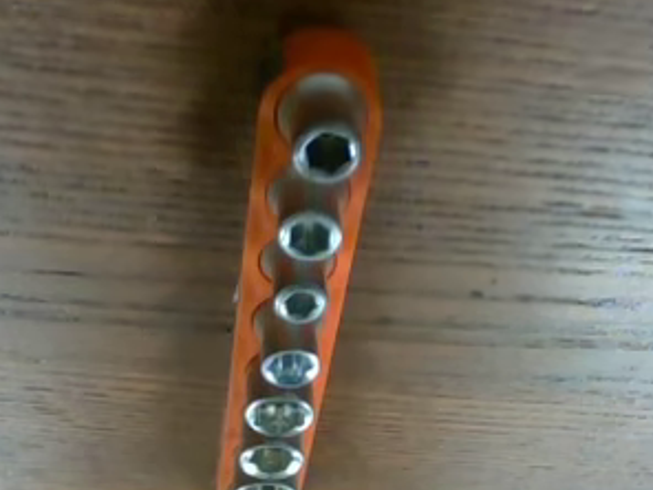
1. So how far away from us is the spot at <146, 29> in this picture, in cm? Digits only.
10
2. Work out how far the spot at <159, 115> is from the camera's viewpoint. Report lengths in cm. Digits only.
10
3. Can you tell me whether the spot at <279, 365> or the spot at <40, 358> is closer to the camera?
spot at <279, 365>
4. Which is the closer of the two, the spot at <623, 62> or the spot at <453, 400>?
spot at <623, 62>
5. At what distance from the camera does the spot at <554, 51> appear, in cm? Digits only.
10
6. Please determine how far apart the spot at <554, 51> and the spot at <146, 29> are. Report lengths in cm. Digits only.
6
